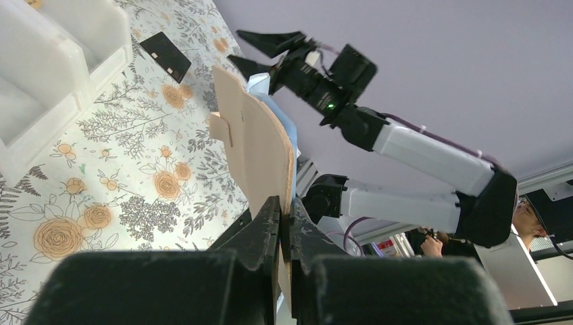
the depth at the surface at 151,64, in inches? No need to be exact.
Depth: 19 inches.

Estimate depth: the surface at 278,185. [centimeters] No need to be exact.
14 centimeters or so.

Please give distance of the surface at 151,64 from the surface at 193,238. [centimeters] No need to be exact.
About 30 centimeters apart.

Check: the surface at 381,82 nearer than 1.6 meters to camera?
Yep

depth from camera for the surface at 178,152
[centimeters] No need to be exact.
45 centimeters, roughly.

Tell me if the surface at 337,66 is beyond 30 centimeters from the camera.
Yep

